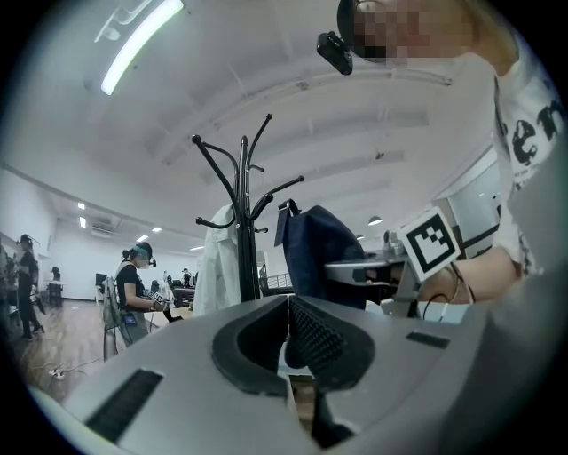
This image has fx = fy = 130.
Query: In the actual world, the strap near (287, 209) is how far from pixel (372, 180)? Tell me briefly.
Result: roughly 4.47 metres
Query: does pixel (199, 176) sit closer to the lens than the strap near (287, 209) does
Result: No
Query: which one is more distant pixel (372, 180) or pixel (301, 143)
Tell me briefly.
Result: Farther: pixel (372, 180)
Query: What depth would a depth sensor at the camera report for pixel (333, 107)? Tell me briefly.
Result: Around 1.74 metres.
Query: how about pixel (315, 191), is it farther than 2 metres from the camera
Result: Yes
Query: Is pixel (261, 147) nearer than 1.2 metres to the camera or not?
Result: No
